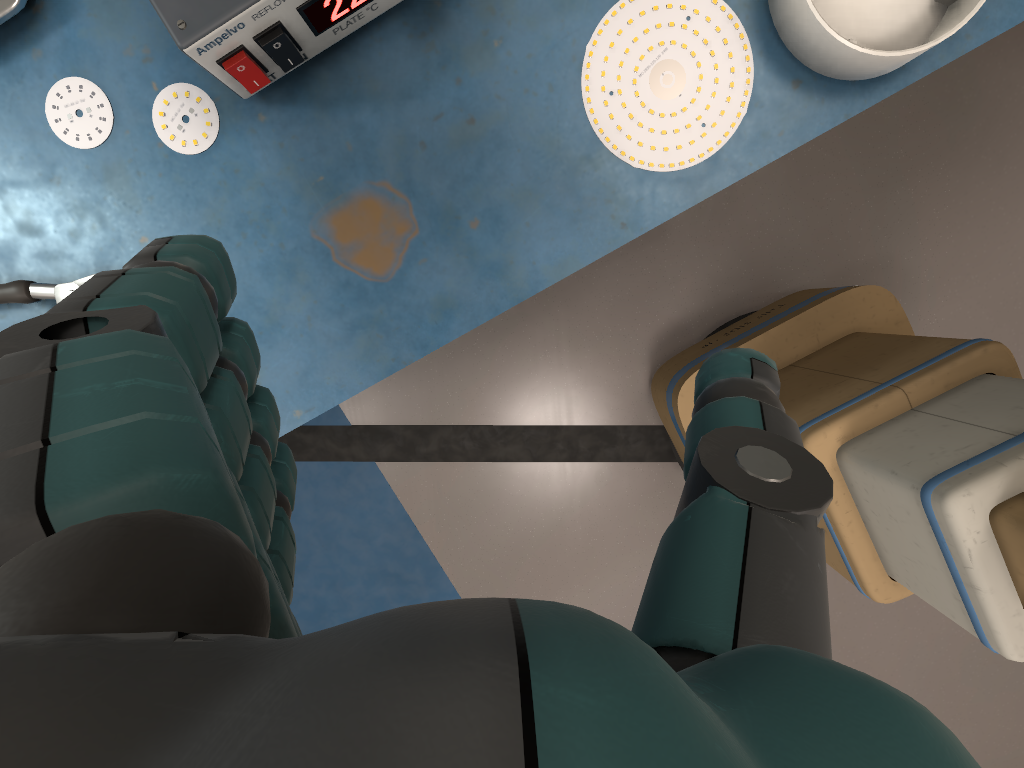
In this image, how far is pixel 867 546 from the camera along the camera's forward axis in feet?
2.305

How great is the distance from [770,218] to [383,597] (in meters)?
1.390

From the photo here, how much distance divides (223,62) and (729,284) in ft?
3.564

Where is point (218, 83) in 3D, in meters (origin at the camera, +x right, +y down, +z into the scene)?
(-0.212, -0.217, 0.323)

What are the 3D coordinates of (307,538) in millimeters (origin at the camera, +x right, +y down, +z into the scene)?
(-547, 413, 1200)

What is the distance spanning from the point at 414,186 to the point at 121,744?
1.167 feet

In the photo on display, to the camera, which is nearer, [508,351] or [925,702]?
[508,351]

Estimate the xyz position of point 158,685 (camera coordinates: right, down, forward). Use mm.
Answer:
(-26, 22, 32)

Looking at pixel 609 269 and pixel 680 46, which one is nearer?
pixel 680 46

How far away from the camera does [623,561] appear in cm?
122.0

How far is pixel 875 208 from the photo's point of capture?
1.070 m

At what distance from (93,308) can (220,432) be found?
0.037 m

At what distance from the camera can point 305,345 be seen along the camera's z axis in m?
0.356

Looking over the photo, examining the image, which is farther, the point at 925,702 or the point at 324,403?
the point at 925,702

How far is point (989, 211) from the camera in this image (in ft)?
3.523

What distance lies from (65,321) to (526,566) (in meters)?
1.248

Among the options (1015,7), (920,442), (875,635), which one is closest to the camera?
(1015,7)

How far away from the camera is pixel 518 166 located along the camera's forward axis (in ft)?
1.099

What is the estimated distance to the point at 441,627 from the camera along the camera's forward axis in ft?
0.113

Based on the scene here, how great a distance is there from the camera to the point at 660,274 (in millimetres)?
1092

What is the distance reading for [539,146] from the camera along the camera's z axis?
333 mm

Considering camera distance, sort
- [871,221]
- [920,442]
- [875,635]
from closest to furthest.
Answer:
[920,442] → [871,221] → [875,635]

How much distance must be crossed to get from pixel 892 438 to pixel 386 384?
99.1 cm
